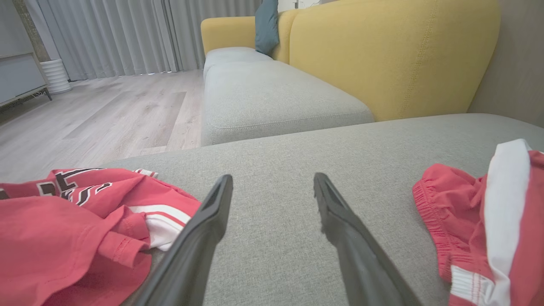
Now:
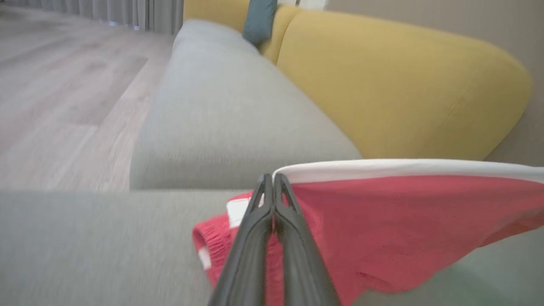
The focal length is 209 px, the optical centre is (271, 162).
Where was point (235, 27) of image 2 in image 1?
[247, 45]
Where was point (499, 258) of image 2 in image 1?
[474, 135]
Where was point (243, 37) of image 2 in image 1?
[256, 51]
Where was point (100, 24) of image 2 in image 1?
[142, 77]
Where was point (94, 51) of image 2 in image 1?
[145, 97]
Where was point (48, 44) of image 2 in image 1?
[112, 101]
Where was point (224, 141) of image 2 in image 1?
[257, 115]
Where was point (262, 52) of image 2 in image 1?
[274, 57]
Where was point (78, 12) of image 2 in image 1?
[124, 73]
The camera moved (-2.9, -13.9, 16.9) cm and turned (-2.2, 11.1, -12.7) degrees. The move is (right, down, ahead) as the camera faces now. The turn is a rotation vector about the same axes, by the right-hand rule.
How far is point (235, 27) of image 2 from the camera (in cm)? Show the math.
Same point in image 1: (247, 45)
Lens distortion: small
Without the rotation = (247, 45) rotated by (2.2, -11.1, 12.7) degrees = (233, 23)
Parallax in y = 23 − 27 = -4 px, too small to triangulate
Depth by eye ≈ 221.4 cm
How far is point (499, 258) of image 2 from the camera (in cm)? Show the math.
Same point in image 1: (474, 135)
Lens distortion: too large to triangulate
Depth by eye ≈ 30.2 cm
